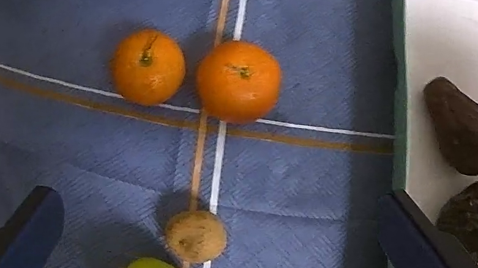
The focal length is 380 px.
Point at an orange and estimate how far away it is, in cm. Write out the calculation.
Pixel: (239, 80)
Edge pixels: (196, 82), (280, 82)
Size in pixels = 280 - 196 = 84 px
True size ≈ 3.7 cm
Distance from the camera = focal length * true size / size in pixels = 380 * 3.7 / 84 = 16.7 cm
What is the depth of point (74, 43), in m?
0.197
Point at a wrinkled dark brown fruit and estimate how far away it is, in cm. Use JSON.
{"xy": [466, 130], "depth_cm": 15.1}
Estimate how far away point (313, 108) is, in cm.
18.5
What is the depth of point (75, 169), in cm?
17.4
